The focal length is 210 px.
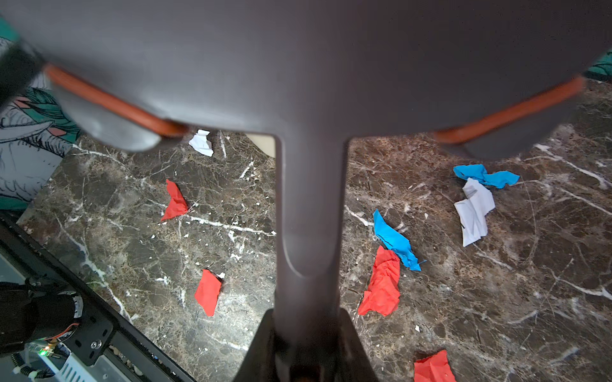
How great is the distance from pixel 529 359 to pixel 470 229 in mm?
167

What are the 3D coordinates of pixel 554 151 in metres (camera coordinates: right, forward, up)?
(0.400, 0.342, 0.072)

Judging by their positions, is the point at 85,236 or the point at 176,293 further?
the point at 85,236

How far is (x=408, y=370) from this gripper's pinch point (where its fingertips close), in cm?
30.6

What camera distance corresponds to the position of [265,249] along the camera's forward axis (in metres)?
0.372

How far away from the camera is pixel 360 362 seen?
6.3cm

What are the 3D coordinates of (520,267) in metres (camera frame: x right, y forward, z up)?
(0.313, 0.309, -0.092)

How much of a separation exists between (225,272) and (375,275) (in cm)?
24.8

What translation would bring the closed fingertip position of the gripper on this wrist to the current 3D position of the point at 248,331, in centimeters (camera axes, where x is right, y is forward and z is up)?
(-8.7, 24.8, -14.8)

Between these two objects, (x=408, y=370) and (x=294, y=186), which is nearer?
(x=294, y=186)

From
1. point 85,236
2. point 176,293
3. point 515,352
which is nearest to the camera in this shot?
point 515,352

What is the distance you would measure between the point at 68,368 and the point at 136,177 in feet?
1.084

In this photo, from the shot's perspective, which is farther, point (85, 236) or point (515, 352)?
point (85, 236)

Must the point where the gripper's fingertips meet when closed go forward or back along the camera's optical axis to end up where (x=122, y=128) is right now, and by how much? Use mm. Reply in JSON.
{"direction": "back", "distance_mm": 45}

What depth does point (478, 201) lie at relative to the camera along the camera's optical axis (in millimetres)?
322

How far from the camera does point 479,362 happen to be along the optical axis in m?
0.289

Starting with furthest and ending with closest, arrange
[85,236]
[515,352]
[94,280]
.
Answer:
[85,236]
[94,280]
[515,352]

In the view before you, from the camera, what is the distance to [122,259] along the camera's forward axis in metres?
0.409

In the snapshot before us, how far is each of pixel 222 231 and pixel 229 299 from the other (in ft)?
0.358

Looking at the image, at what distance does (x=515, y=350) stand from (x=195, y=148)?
23.66 inches

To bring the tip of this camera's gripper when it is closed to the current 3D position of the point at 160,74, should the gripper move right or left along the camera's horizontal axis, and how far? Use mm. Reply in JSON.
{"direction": "left", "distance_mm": 29}

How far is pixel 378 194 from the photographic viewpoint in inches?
14.45

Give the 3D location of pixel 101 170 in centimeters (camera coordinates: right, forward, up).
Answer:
(-44.2, 47.0, 5.8)

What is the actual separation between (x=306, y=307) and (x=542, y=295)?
1.364ft

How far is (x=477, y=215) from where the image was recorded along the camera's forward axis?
1.046ft

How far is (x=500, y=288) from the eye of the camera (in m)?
0.307

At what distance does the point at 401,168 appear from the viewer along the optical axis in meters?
0.372
